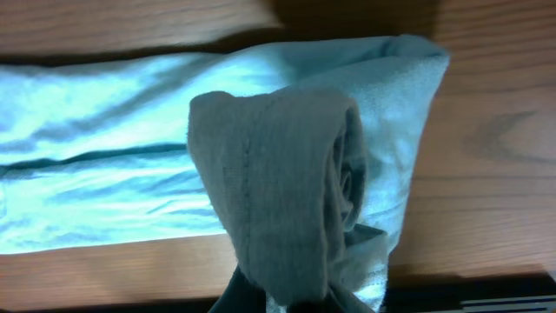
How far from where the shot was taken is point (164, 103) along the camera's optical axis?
0.527ft

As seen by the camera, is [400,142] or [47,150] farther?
[47,150]

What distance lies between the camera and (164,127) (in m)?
0.17

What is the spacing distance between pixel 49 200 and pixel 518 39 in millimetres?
316

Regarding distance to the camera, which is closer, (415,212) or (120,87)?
(120,87)

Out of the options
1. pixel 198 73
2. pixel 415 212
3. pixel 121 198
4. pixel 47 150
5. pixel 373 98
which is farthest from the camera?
pixel 415 212

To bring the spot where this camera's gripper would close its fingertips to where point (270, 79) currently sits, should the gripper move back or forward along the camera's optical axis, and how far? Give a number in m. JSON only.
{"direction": "forward", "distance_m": 0.058}

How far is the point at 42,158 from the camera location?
0.18 meters

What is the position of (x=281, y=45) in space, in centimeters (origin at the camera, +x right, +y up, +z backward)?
(0.3, 5.7, -14.6)

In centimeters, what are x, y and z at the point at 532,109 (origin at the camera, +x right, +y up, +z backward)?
(16.3, 2.9, -17.7)

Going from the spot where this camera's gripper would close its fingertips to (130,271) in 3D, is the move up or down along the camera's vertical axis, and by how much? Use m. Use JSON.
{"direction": "down", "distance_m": 0.079}

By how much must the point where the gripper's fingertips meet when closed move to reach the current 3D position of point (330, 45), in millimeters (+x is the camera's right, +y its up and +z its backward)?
(28, 91, -50)

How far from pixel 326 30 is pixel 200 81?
0.238 ft

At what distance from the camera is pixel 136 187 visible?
0.20 m

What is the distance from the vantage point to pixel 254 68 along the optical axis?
0.15 metres

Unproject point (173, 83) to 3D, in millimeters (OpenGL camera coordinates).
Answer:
(-57, 40, -157)

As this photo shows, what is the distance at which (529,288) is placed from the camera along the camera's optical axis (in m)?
0.29

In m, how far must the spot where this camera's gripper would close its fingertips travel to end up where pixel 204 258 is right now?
0.19

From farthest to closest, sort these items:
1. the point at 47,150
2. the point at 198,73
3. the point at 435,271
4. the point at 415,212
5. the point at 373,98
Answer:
the point at 435,271, the point at 415,212, the point at 47,150, the point at 198,73, the point at 373,98

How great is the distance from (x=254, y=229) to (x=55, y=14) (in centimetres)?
15.7

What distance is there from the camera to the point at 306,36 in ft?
0.49

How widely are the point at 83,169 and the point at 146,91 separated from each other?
7.4 centimetres

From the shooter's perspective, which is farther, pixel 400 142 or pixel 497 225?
pixel 497 225

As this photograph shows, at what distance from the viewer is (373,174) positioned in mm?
142

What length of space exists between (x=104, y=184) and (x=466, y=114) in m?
0.25

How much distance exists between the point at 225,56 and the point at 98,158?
0.368 ft

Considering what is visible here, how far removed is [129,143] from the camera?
17.8 cm
